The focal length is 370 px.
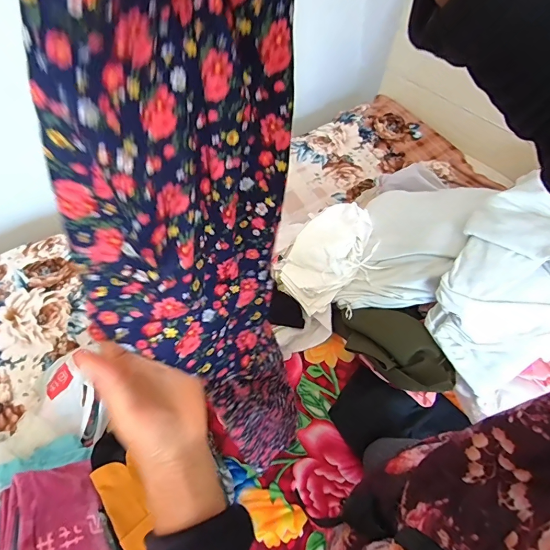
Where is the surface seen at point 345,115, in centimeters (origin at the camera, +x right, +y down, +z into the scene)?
(35.0, -78.9, 184.9)

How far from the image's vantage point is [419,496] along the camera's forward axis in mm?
334

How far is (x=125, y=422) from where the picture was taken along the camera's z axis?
0.256m

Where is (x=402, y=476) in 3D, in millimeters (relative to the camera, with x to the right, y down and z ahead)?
(148, 234, 434)

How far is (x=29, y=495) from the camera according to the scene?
727 millimetres

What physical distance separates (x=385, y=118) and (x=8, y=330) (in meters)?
1.703

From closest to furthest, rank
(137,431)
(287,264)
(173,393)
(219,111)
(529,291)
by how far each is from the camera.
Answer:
(219,111) < (137,431) < (173,393) < (529,291) < (287,264)

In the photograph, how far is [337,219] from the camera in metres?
1.157

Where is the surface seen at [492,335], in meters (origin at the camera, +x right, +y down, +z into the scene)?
(0.495, 0.138, 0.853)

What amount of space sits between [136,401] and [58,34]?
0.709 ft

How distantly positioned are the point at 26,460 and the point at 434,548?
2.866 feet

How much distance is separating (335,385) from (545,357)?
49.7 centimetres

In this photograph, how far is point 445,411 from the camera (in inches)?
36.61

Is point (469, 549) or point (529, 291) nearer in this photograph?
point (469, 549)

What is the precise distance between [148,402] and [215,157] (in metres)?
0.181

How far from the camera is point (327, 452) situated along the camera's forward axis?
902 mm

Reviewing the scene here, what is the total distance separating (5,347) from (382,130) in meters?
1.670

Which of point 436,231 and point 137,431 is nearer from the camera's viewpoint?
point 137,431

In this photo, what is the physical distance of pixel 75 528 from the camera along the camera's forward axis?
27.97 inches

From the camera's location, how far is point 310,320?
3.494 feet

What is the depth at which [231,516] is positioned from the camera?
316 millimetres

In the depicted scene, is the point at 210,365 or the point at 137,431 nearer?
the point at 137,431

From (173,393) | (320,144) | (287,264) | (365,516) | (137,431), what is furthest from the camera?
(320,144)
